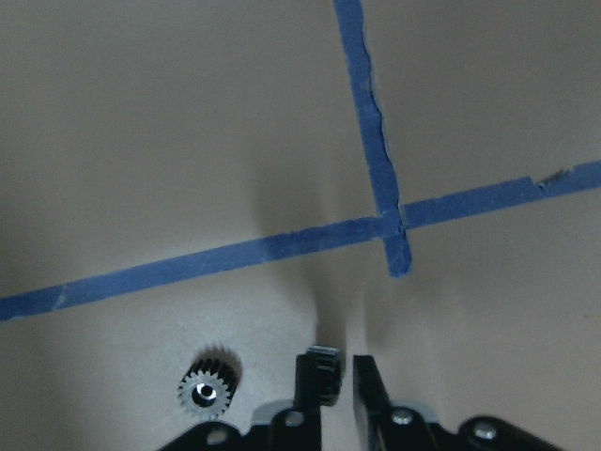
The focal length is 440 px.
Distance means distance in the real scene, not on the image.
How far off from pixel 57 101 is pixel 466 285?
176 mm

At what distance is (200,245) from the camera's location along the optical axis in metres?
0.175

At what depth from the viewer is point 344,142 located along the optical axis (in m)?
0.168

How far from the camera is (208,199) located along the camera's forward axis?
0.567ft

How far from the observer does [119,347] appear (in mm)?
182

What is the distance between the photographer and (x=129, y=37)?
0.546 feet

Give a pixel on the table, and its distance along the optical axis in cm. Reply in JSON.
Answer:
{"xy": [142, 113], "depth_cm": 17.0}

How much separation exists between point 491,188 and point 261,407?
12.5cm

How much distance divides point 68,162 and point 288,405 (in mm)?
133

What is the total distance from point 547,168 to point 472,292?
55mm

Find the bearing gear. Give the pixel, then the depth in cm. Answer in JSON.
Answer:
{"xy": [208, 389], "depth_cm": 17.6}

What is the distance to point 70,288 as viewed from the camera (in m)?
0.180

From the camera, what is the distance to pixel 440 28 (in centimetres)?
16.1

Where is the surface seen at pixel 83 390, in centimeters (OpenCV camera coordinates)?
(-9.3, 7.0, 18.5)

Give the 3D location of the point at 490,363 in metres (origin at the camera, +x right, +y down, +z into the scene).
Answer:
(0.076, 0.055, 0.175)

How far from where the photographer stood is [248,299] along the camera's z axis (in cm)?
17.7
